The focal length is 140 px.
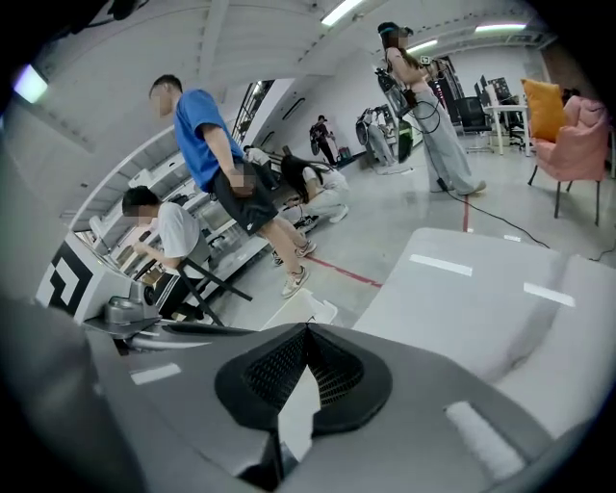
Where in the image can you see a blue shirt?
[197,111]

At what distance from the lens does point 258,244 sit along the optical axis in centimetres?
181.3

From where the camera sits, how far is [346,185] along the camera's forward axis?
1.424 metres

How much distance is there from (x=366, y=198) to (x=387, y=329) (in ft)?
5.966

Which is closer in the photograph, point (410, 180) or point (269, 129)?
point (410, 180)

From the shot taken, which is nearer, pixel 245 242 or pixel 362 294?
pixel 362 294

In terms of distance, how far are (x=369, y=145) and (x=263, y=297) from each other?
4136 millimetres

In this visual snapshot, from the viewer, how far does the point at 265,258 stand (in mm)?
1766

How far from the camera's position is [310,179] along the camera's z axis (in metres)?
1.351

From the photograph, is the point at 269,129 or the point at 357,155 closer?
the point at 357,155

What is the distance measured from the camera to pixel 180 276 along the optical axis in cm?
80.5

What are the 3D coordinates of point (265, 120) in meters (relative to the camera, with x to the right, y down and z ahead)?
(-1.300, -4.085, 3.575)

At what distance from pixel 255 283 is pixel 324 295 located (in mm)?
828

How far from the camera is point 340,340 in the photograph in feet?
0.263

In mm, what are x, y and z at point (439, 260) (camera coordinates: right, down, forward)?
(257, 18, 225)

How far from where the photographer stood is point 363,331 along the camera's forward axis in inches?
8.32

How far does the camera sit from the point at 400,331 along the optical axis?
180 millimetres

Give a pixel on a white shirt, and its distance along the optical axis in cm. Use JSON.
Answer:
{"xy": [173, 231], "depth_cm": 74.5}

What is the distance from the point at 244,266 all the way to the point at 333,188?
1500 mm
